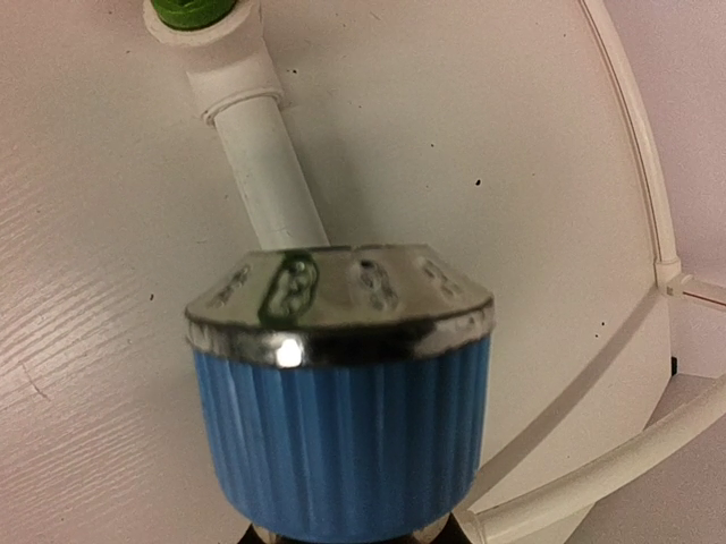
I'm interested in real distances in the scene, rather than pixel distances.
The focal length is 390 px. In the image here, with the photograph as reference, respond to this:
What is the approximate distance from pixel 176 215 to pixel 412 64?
5.90 inches

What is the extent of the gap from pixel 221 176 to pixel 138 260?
48 millimetres

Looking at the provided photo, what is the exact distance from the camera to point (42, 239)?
117 mm

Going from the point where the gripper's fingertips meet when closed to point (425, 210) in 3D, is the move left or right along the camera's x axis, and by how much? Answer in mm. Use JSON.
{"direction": "right", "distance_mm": 35}

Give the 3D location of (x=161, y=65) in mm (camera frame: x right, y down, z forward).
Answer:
(-82, -89, 137)

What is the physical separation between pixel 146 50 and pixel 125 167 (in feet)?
0.18

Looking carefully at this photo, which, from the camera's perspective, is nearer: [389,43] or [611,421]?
[389,43]

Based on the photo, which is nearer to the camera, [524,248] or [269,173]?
[269,173]

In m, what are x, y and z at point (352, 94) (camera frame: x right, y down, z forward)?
(-0.001, -0.088, 0.180)

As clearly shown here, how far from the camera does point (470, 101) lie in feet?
0.71

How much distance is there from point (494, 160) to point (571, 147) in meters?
0.10

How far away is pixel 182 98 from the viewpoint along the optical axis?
0.466 ft

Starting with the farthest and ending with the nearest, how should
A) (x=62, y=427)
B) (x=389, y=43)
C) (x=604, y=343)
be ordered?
(x=604, y=343) > (x=389, y=43) > (x=62, y=427)

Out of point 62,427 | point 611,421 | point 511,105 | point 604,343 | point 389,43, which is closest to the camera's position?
point 62,427

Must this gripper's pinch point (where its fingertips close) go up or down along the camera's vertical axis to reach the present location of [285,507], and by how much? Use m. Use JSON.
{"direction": "up", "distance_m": 0.017}

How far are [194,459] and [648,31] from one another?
0.58 m

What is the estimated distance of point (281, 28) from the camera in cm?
16.2

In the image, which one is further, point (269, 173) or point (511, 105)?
point (511, 105)

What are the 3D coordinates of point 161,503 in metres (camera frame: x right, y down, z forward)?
(-0.085, 0.102, 0.137)

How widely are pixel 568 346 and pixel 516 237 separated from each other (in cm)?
10.6

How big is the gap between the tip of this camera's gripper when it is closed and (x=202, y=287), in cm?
9.5

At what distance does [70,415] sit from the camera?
12.1cm

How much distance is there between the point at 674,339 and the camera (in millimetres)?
447

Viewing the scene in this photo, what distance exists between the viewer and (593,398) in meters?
0.29

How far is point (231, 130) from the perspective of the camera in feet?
0.46

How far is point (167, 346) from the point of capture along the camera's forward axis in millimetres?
142

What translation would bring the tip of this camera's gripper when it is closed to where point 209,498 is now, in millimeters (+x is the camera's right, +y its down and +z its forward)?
(-67, 50, 54)
